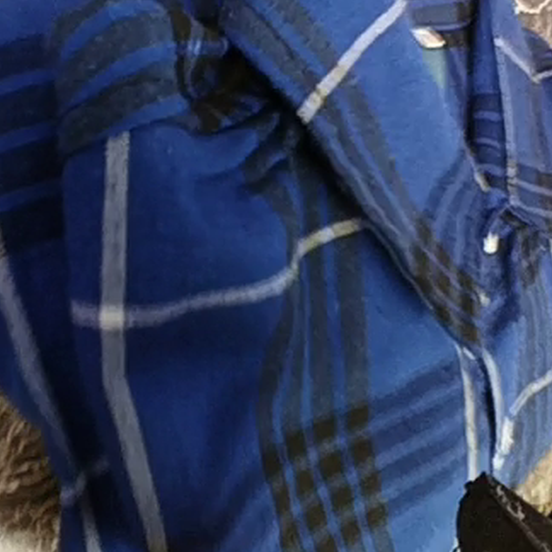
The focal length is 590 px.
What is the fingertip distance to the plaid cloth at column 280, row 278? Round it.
5 centimeters
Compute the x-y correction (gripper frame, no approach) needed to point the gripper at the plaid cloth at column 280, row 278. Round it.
1 centimeter right, 3 centimeters up
